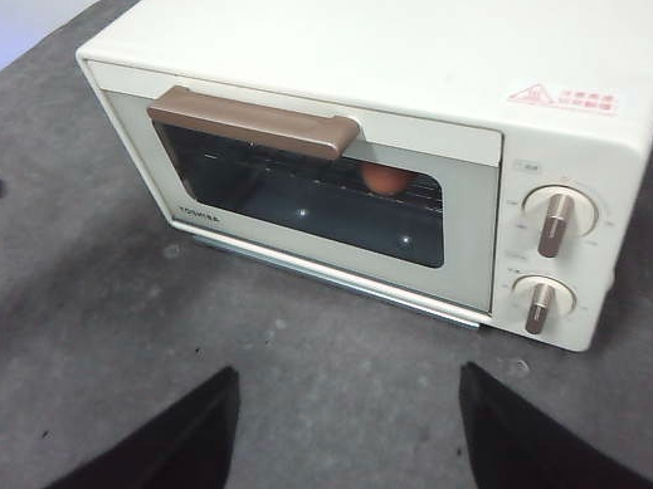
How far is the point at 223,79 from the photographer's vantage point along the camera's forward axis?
1.127 feet

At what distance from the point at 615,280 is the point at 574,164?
0.212 m

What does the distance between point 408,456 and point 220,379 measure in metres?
0.292

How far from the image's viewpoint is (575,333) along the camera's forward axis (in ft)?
1.184

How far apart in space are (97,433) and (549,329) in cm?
33.0

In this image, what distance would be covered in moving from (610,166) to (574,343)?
0.153 m

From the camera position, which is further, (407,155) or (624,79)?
(407,155)

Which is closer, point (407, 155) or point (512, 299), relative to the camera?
point (407, 155)

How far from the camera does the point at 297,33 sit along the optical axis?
358 millimetres

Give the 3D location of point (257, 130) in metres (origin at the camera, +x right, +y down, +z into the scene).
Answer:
(-0.039, -0.064, 0.320)

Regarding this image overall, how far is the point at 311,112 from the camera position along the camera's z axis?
1.069ft

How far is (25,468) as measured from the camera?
416 millimetres

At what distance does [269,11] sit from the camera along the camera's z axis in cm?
38.2

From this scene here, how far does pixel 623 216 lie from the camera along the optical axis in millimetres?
277

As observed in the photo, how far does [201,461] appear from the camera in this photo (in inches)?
3.91

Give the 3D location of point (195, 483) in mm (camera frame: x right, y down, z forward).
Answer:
(-22, 41, 97)

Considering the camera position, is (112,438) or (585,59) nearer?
(585,59)

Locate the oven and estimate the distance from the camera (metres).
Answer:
[412, 35], 0.334 metres
